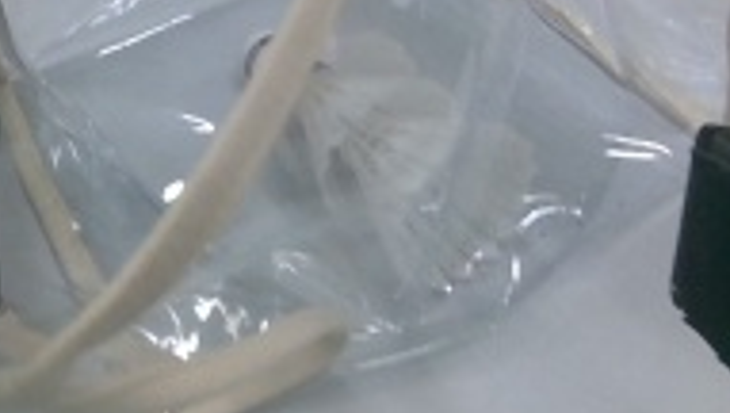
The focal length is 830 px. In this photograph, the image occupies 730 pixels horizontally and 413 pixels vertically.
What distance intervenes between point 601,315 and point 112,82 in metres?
0.229

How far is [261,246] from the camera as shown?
0.309 meters

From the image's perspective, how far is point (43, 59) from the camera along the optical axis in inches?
15.11

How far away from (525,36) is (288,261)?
0.161m

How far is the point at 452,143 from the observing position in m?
0.341

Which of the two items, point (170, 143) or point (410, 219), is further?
point (170, 143)

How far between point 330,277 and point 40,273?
0.364 ft

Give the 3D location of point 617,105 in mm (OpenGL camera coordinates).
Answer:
(103, 43, -355)

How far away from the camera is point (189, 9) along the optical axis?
40.2cm

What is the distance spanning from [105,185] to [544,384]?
179 millimetres

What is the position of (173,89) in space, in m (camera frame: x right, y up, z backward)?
(-0.087, 0.053, -0.368)

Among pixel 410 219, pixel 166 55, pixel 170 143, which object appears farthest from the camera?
pixel 166 55

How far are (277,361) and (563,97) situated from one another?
170 mm

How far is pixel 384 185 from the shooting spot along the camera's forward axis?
32.8cm

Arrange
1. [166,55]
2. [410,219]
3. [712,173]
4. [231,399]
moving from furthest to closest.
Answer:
[166,55] → [410,219] → [231,399] → [712,173]

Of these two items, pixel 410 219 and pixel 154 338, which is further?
pixel 410 219

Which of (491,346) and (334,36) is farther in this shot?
(334,36)

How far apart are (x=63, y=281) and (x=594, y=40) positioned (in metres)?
0.247

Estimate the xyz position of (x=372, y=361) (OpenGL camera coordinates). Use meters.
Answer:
(0.002, -0.051, -0.287)

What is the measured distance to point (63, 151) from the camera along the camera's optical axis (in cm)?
33.8

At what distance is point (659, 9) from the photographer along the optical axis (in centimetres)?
39.2

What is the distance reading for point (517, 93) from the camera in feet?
1.182

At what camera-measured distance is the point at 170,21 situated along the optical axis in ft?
1.305
